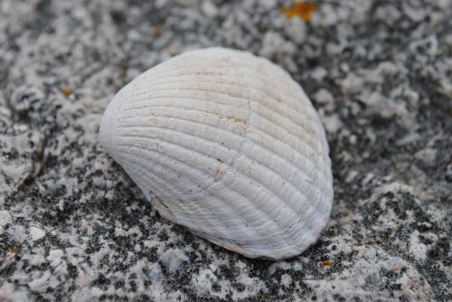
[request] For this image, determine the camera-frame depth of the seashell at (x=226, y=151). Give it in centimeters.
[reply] About 10.1 cm
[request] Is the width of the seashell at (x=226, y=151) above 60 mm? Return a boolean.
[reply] False
